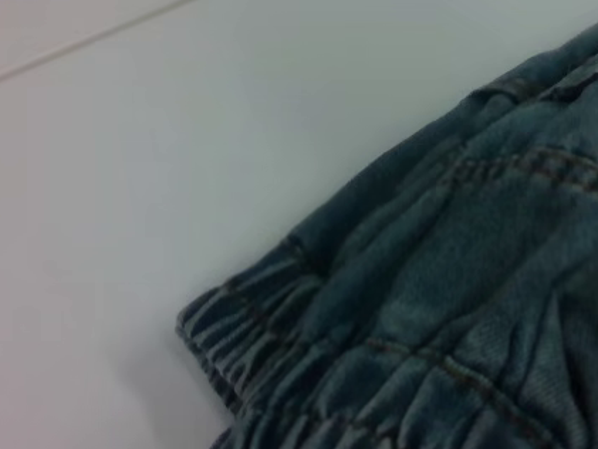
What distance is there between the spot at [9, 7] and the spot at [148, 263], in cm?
13.4 centimetres

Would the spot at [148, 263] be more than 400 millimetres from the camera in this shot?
no

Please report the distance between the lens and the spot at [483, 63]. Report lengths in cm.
30.2 centimetres

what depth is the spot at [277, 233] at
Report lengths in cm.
26.4 centimetres

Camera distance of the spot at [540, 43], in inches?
12.1 inches

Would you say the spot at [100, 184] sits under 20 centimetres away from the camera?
no

